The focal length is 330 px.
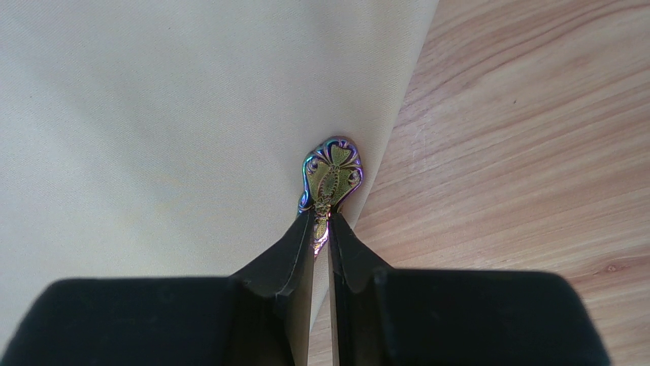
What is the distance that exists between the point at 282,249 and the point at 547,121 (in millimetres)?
118

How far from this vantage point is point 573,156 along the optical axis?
0.455ft

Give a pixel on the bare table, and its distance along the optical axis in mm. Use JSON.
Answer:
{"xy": [519, 152], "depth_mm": 139}

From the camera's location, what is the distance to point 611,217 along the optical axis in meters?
0.151

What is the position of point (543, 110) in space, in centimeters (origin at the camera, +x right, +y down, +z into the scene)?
(8.9, -2.9, 13.0)

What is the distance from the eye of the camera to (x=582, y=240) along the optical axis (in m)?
0.158

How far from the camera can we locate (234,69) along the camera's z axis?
12.8cm

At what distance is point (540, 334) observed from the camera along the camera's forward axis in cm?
3.0

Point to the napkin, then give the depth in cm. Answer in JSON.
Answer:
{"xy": [191, 114], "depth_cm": 13.8}

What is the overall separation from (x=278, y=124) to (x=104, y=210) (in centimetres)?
10.1

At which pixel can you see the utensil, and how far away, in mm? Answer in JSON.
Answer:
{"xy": [332, 172], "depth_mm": 144}

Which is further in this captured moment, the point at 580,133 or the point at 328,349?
the point at 328,349

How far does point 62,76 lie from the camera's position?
13.3cm

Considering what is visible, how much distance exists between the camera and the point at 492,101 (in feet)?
0.426

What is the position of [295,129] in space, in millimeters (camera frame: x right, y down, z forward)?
(-11, -22, 139)

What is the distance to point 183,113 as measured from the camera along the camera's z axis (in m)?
0.137

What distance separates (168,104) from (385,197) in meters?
0.103

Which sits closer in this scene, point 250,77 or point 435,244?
point 250,77

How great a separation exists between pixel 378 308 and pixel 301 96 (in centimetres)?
10.8
